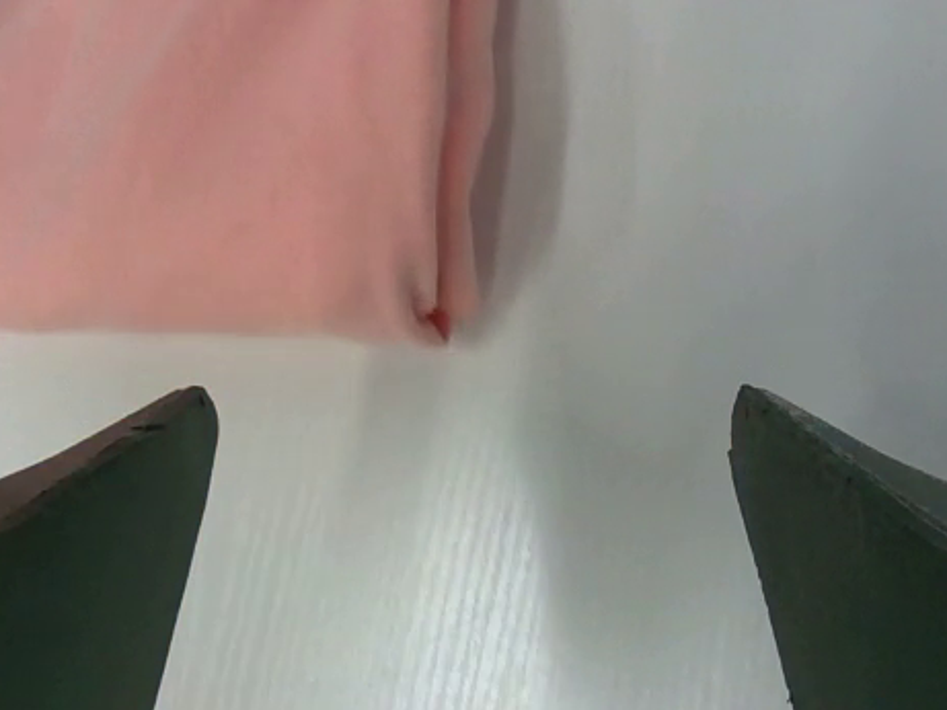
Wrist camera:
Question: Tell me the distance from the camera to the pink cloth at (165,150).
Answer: 215mm

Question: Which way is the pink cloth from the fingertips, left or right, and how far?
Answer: 75mm to the left

